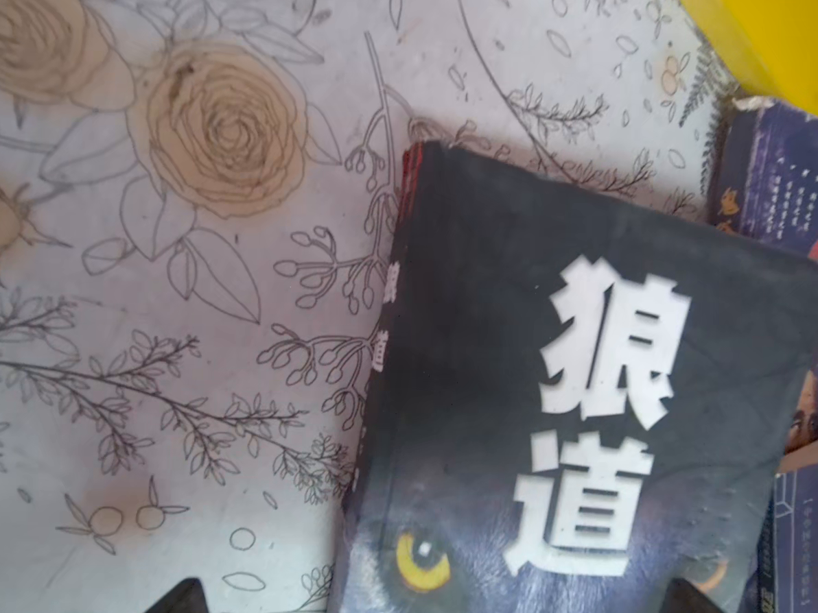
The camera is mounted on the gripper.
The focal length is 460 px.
Q1. Suppose the dark-covered book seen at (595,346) was the goal and the gripper had been traveling to the left as the camera sees it. Has it overshot or stopped short?
A1. overshot

Q2. Which half of the photo would you search to find the dark-covered book, right or left?
A2. right

